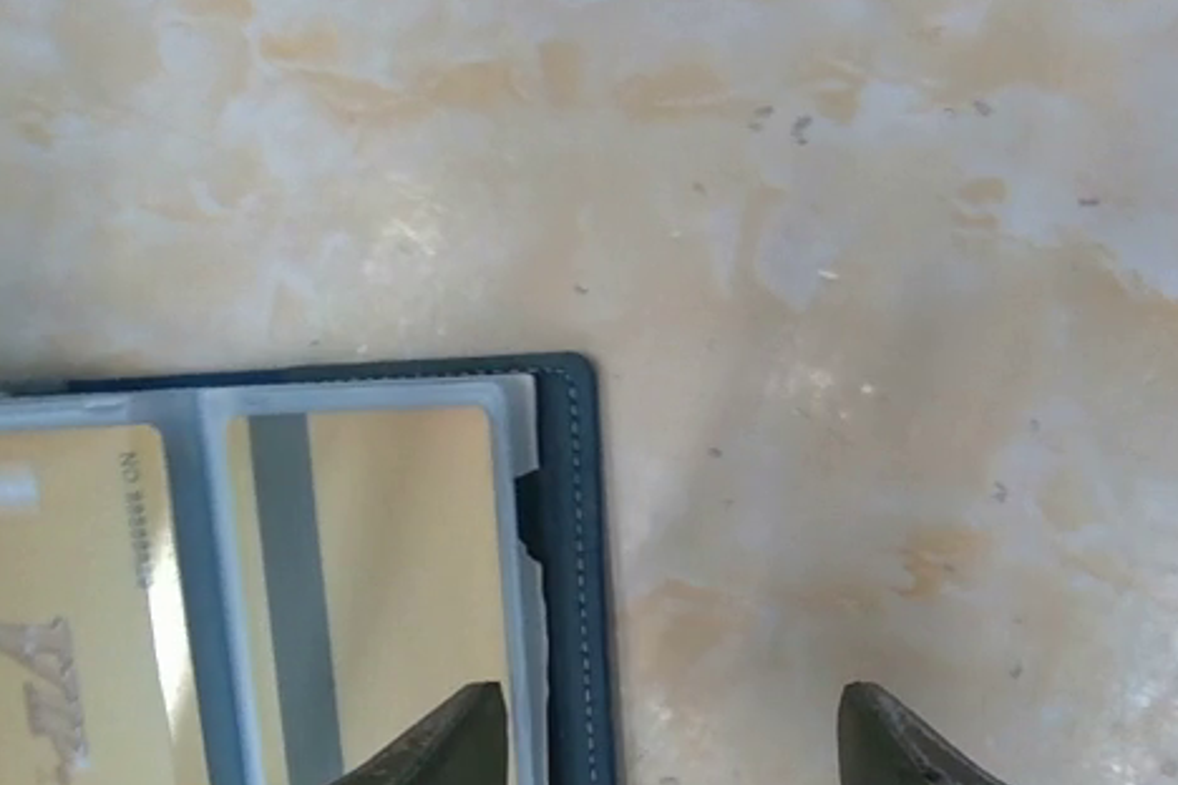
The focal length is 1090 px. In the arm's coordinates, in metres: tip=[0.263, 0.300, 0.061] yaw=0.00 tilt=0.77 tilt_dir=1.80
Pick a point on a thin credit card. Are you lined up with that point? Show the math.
Thin credit card: pixel (21, 519)
Going straight down, the gripper lands at: (729, 639)
Error right in the image ≈ -0.134 m
Error up in the image ≈ 0.018 m
Image right, in the arm's axes = (cos(yaw), sin(yaw)) = (cos(0.00), sin(0.00)) = (1.000, 0.000)
Image up, in the arm's axes = (-sin(yaw), cos(yaw)) = (0.000, 1.000)
Move = error right * image right + error up * image up = -0.134 * (1.000, 0.000) + 0.018 * (0.000, 1.000) = (-0.134, 0.018) m
New position = tip + move = (0.263, 0.300) + (-0.134, 0.018) = (0.129, 0.318) m
Distance to move = sqrt((-0.134)^2 + 0.018^2) = 0.135 m
Lined up (within 0.02 m)? 0.135 >= 0.02, so no
